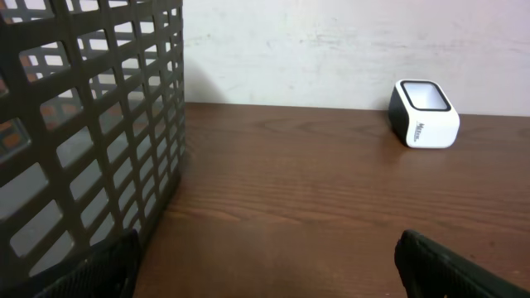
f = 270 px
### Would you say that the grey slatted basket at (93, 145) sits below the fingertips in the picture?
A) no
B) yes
A

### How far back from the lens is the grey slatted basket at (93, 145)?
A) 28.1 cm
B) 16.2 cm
B

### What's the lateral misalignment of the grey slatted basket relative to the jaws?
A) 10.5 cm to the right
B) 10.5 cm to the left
B

